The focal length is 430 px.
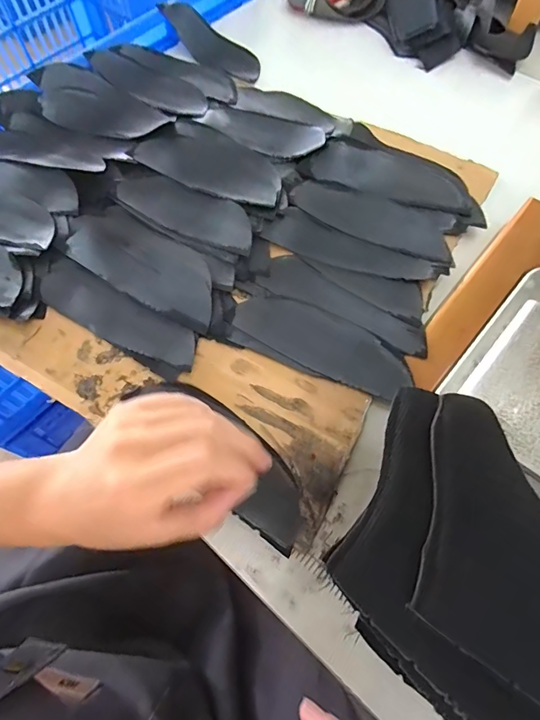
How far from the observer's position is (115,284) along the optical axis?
0.319 meters

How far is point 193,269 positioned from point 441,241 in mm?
194

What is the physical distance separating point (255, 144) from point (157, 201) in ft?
0.336

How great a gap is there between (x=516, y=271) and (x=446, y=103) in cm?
23.8

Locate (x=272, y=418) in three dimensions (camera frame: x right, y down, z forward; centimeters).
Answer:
(0.2, 3.9, 28.1)

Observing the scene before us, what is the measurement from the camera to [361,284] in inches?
12.85

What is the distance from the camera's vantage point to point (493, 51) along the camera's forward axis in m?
0.442

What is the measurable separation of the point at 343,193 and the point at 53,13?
2.610ft

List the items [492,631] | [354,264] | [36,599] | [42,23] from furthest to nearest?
[42,23], [36,599], [354,264], [492,631]

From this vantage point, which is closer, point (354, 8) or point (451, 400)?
point (451, 400)

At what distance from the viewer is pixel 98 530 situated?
0.219 m

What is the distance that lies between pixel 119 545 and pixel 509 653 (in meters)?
0.191

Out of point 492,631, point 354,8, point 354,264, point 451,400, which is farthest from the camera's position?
point 354,8

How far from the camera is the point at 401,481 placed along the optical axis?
0.212 metres

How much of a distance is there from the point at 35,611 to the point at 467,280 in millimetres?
454

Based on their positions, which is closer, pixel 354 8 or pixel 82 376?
pixel 82 376

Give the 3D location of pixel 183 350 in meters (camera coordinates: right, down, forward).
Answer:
(-0.061, -0.007, 0.302)

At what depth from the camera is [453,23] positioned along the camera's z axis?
45.5 cm

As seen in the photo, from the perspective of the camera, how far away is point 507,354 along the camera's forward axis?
27.8 centimetres

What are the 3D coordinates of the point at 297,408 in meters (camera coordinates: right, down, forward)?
(0.019, 0.032, 0.285)

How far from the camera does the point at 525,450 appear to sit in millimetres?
257

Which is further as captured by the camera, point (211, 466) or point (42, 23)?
point (42, 23)

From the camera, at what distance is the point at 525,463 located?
0.837 ft
